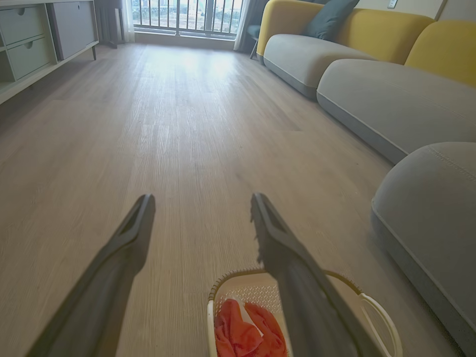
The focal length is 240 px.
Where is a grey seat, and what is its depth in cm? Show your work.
Pixel: (450, 201)
Endpoints: (450, 143), (450, 333)
Apparent size = 333 - 143 = 190 px
True size ~ 42.9 cm
Distance = focal length * true size / apparent size = 240 * 42.9 / 190 = 54.2 cm
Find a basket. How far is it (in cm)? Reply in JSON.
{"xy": [250, 284], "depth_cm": 48.6}
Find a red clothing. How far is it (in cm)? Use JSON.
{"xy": [241, 342], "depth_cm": 41.2}
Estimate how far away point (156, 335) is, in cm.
50.3
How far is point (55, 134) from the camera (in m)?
1.14
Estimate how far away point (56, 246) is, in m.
0.66
